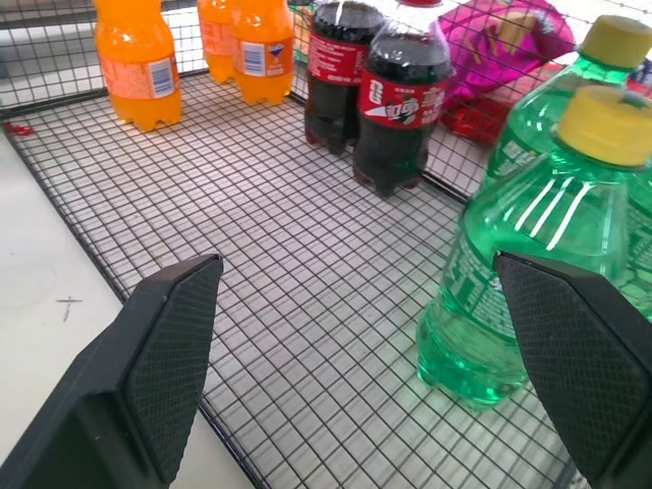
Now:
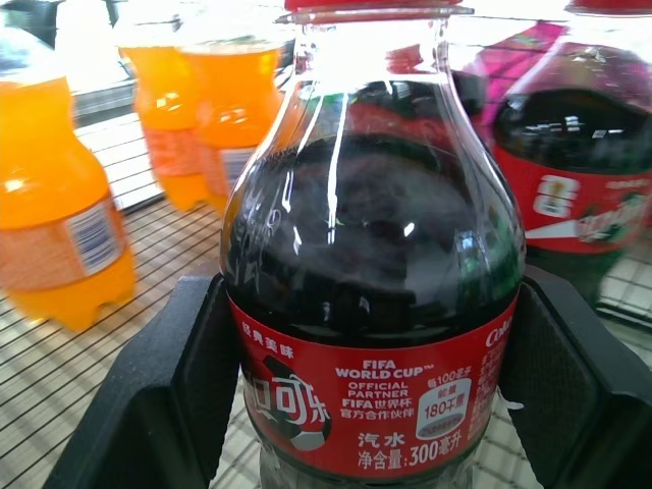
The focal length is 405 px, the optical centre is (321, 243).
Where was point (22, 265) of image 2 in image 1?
[124, 82]
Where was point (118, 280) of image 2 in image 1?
[170, 107]
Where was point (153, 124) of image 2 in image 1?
[206, 16]
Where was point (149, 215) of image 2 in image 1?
[195, 80]
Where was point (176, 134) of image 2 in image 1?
[220, 26]
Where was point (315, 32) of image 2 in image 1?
out of view
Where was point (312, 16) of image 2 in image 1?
out of view
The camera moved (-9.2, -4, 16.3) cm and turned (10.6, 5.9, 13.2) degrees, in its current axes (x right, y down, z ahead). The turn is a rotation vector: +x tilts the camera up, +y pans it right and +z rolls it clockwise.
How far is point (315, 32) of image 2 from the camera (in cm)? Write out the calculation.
In image 1: out of view, so can't triangulate
Depth ≈ 6.4 cm
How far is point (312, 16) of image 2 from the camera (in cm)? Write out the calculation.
In image 1: out of view, so can't triangulate
Depth ≈ 6.2 cm
